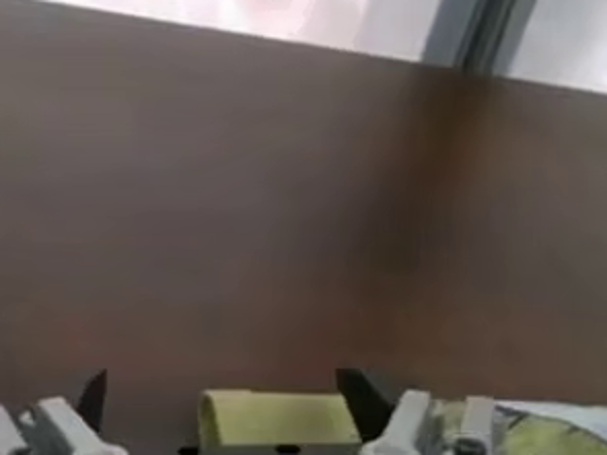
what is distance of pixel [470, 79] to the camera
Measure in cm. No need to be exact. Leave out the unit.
57
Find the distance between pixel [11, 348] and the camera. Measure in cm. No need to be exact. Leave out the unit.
24
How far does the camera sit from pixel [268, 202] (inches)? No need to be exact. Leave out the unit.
14
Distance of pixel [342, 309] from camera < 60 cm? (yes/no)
yes
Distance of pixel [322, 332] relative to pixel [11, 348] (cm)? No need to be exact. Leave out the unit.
13
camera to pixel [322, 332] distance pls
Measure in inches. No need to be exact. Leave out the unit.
12
